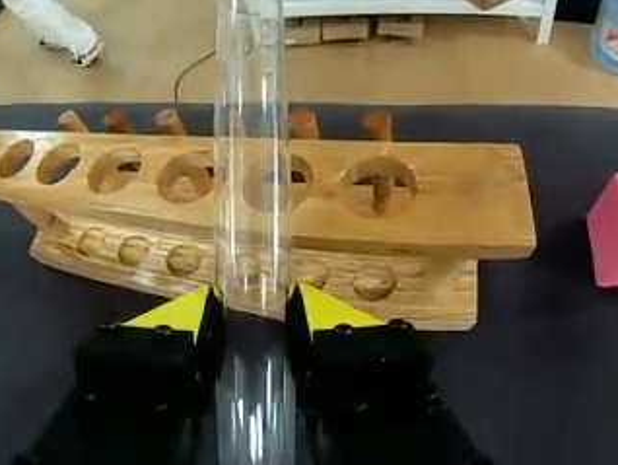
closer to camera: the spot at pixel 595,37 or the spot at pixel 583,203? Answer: the spot at pixel 583,203
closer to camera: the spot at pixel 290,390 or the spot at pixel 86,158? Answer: the spot at pixel 290,390
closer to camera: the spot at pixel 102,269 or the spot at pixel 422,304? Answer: the spot at pixel 422,304
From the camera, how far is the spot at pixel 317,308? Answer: Around 109 mm.
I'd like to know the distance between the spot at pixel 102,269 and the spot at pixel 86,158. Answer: That's roughly 80 mm.
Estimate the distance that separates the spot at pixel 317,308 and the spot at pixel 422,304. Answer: Roughly 74 mm in a straight line.
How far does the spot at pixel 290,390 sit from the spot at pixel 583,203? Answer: My estimate is 181 mm.
